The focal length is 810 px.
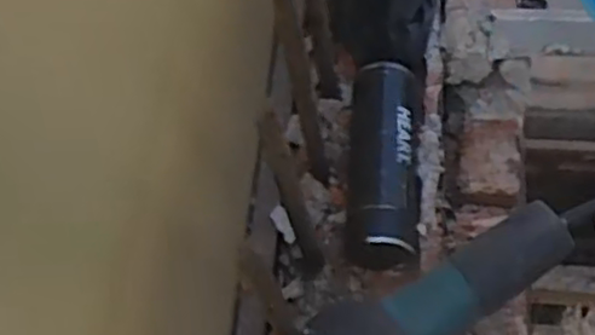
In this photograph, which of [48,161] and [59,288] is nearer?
[59,288]

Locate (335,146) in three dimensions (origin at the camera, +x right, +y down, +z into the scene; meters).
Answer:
(0.044, -0.024, 0.931)

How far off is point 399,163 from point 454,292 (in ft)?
0.549

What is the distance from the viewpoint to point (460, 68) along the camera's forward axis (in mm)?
898

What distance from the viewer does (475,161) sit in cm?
88.2

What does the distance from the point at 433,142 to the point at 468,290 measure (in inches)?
8.28

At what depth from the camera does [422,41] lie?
2.993ft

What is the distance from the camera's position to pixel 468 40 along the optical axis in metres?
0.886

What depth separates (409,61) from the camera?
0.913 metres

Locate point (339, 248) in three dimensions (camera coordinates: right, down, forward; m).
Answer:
(0.044, 0.086, 0.852)

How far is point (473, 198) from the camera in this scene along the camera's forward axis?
0.877 metres

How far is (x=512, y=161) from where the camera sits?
0.875m

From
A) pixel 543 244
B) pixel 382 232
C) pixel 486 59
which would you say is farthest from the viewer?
pixel 486 59

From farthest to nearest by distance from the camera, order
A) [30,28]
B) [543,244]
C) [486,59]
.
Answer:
1. [30,28]
2. [486,59]
3. [543,244]

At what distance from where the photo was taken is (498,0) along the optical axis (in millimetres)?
992

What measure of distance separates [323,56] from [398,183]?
9.45 inches

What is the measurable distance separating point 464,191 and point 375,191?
13.0cm

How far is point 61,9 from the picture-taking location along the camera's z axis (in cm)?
145.8

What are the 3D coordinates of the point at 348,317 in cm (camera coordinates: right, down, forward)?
(4.5, 13.2, 70.7)

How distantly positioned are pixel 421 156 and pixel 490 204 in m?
0.107

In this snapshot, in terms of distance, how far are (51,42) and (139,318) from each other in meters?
0.715

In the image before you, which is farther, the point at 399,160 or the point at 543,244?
the point at 399,160

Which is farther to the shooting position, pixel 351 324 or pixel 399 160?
pixel 399 160
